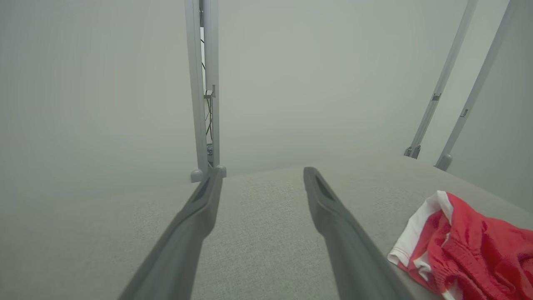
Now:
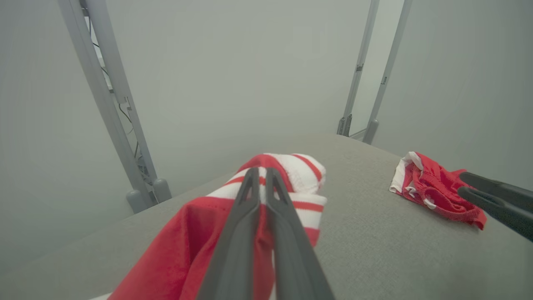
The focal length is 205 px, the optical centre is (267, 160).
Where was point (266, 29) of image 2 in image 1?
[344, 46]
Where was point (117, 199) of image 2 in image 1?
[184, 175]
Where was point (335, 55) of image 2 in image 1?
[410, 80]
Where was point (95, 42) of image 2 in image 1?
[202, 39]
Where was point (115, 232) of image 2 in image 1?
[184, 188]
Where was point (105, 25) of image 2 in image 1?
[212, 26]
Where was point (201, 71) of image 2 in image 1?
[278, 76]
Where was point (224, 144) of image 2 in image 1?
[283, 148]
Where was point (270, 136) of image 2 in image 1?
[328, 150]
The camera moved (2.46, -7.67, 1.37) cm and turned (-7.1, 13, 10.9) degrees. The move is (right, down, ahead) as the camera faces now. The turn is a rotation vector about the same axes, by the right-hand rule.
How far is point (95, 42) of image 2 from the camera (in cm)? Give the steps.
In image 1: (202, 39)
Lens distortion: too large to triangulate
Depth ≈ 40.5 cm
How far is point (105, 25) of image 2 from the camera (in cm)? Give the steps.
In image 1: (212, 26)
Lens distortion: too large to triangulate
Depth ≈ 40.2 cm
